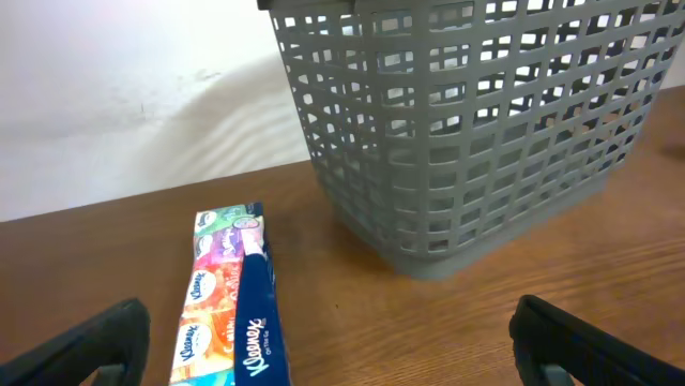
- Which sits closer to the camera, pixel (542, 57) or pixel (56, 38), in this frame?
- From the camera's viewpoint, the closer of pixel (542, 57) and pixel (56, 38) is pixel (542, 57).
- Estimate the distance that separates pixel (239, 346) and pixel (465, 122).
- Pixel (239, 346) and pixel (465, 122) sit about 21.7 cm from each other.
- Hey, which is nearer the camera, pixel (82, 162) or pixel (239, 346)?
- For pixel (82, 162) versus pixel (239, 346), closer to the camera is pixel (239, 346).
